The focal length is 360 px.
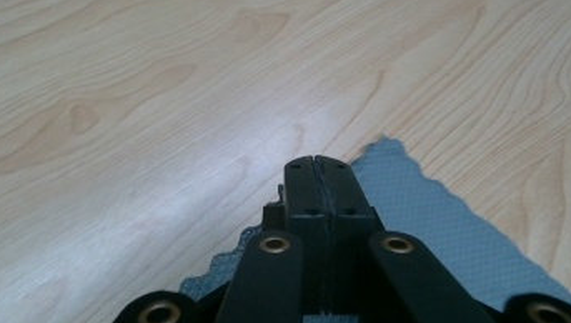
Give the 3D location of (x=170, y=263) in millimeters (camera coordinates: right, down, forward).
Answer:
(-44, 39, 136)

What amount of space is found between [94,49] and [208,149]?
0.255 feet

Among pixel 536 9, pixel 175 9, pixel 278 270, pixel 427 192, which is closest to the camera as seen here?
pixel 278 270

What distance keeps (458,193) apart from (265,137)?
99 mm

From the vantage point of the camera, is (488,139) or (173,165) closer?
(173,165)

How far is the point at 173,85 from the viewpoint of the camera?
0.571ft

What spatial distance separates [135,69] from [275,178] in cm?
8.7

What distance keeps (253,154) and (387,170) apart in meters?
0.064

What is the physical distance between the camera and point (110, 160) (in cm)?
15.0

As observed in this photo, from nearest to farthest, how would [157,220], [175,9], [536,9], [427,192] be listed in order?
[157,220], [427,192], [175,9], [536,9]

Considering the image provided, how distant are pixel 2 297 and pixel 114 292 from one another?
36 millimetres

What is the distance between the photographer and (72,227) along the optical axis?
0.135 m

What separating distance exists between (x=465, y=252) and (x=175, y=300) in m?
0.142

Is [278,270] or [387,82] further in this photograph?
[387,82]

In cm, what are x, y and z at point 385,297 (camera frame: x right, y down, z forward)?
(1.8, 2.4, 6.5)

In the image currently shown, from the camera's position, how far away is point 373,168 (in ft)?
0.565

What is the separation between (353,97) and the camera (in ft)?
0.635

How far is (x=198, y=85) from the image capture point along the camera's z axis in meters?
0.177

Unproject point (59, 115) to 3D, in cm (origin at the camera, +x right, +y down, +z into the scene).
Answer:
(-9.8, -2.0, 15.4)

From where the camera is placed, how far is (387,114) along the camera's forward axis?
0.633ft

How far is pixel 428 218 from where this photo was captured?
0.165 m

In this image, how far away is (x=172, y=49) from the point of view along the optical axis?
0.605 feet

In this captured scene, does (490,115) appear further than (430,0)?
No
